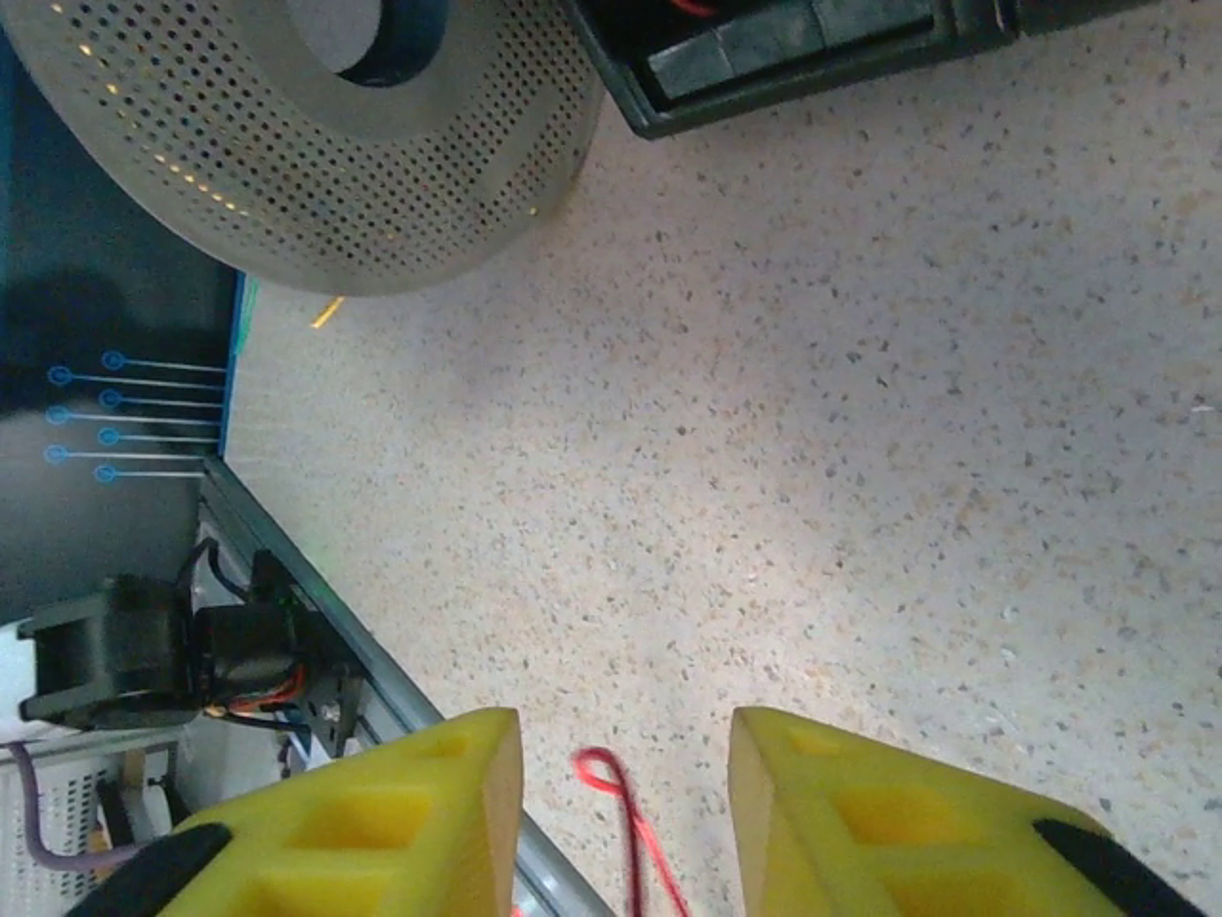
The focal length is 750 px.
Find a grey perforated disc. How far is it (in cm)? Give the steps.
Location: (325, 153)
Edge pixels: (86, 148), (589, 148)
Size in pixels = 589 - 86 = 503 px
True size ~ 17.7 cm
Depth = focal length * true size / size in pixels = 750 * 17.7 / 503 = 26.4 cm
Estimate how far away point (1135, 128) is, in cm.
16.8
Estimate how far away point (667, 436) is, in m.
0.275
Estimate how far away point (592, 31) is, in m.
0.223
